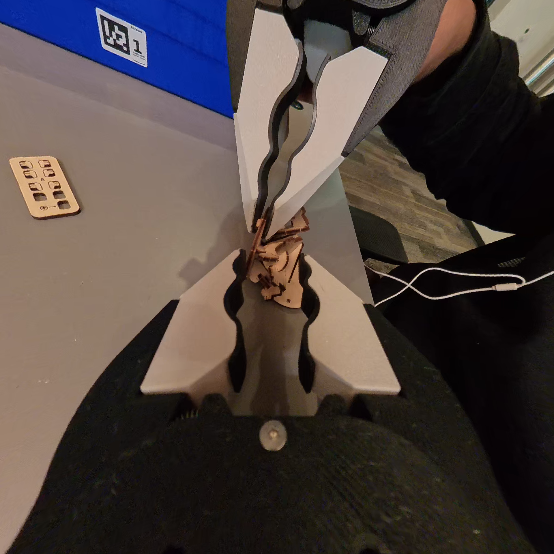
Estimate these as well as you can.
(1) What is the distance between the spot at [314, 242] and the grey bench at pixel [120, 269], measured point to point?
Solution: Going straight from the spot at [314, 242] to the grey bench at pixel [120, 269] covers 173 millimeters.
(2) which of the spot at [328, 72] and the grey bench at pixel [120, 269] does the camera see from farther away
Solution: As for the spot at [328, 72] and the grey bench at pixel [120, 269], the farther away is the grey bench at pixel [120, 269].
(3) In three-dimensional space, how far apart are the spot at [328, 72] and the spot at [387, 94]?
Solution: The segment joining the spot at [328, 72] and the spot at [387, 94] has a length of 29 millimeters.
